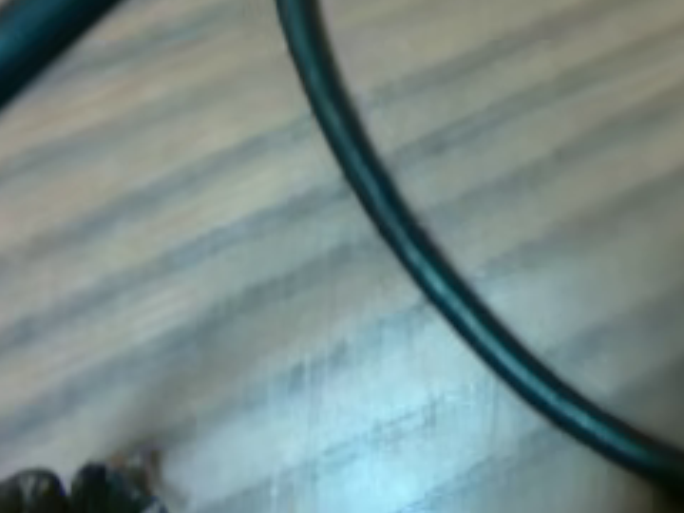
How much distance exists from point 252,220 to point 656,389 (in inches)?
1.99

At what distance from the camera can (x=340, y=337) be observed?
0.354ft

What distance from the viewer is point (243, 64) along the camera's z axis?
0.389ft

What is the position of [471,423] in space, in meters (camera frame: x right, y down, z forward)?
(0.014, 0.018, 0.102)

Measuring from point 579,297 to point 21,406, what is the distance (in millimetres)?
64

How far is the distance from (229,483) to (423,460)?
0.021m

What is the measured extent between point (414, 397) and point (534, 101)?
37mm

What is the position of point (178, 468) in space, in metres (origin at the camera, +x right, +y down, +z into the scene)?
(-0.017, 0.023, 0.109)

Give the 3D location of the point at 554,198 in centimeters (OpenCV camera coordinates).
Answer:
(2.5, -0.7, 10.5)

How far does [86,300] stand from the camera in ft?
0.381

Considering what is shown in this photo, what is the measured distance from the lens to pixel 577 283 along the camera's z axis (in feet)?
0.337

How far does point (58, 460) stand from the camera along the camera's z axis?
0.369ft

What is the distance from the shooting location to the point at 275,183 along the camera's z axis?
0.114 m

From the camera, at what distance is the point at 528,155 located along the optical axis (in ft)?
0.352

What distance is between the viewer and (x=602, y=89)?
0.107 m

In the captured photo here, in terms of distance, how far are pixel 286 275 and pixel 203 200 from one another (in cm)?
1.4

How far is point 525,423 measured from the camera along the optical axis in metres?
0.101
